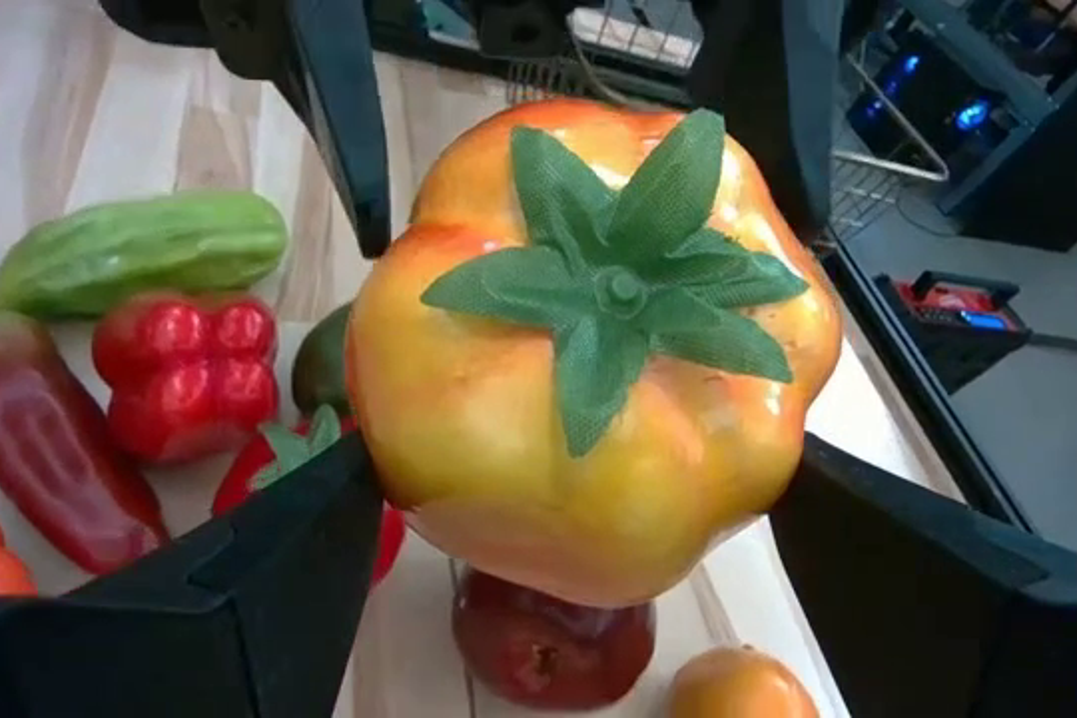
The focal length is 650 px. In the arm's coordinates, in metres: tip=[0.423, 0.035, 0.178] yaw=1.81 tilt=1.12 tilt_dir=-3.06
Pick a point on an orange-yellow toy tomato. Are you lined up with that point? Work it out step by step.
Orange-yellow toy tomato: at (593, 336)
Spot straight below the gripper: (592, 464)
Gap right in the picture ≈ -0.013 m
Gap up in the picture ≈ -0.003 m
Picture right, in the arm's axes = (cos(yaw), sin(yaw)) = (cos(1.81), sin(1.81)) = (-0.237, 0.972)
Picture up, in the arm's axes = (-sin(yaw), cos(yaw)) = (-0.972, -0.237)
Move = gap right × picture right + gap up × picture up = -0.013 × (-0.237, 0.972) + (-0.003) × (-0.972, -0.237) = (0.006, -0.012) m
New position = tip + move = (0.423, 0.035) + (0.006, -0.012) = (0.429, 0.023) m
Length of the move = √(0.006² + (-0.012)²) = 0.013 m
Lined up (within 0.02 m)? 0.013 < 0.02, so yes
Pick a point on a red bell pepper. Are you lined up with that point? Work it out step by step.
Red bell pepper: at (184, 350)
Spot straight below the gripper: (592, 464)
Gap right in the picture ≈ -0.100 m
Gap up in the picture ≈ 0.088 m
Picture right, in the arm's axes = (cos(yaw), sin(yaw)) = (cos(1.81), sin(1.81)) = (-0.237, 0.972)
Picture up, in the arm's axes = (-sin(yaw), cos(yaw)) = (-0.972, -0.237)
Move = gap right × picture right + gap up × picture up = -0.100 × (-0.237, 0.972) + 0.088 × (-0.972, -0.237) = (-0.062, -0.118) m
New position = tip + move = (0.423, 0.035) + (-0.062, -0.118) = (0.361, -0.083) m
Length of the move = √((-0.062)² + (-0.118)²) = 0.133 m
Lined up (within 0.02 m)? 0.133 ≥ 0.02, so no
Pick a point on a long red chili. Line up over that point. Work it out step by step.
Long red chili: at (24, 407)
Spot straight below the gripper: (592, 464)
Gap right in the picture ≈ -0.150 m
Gap up in the picture ≈ 0.077 m
Picture right, in the arm's axes = (cos(yaw), sin(yaw)) = (cos(1.81), sin(1.81)) = (-0.237, 0.972)
Picture up, in the arm's axes = (-sin(yaw), cos(yaw)) = (-0.972, -0.237)
Move = gap right × picture right + gap up × picture up = -0.150 × (-0.237, 0.972) + 0.077 × (-0.972, -0.237) = (-0.039, -0.164) m
New position = tip + move = (0.423, 0.035) + (-0.039, -0.164) = (0.384, -0.129) m
Length of the move = √((-0.039)² + (-0.164)²) = 0.169 m
Already lined up (within 0.02 m)? 0.169 ≥ 0.02, so no
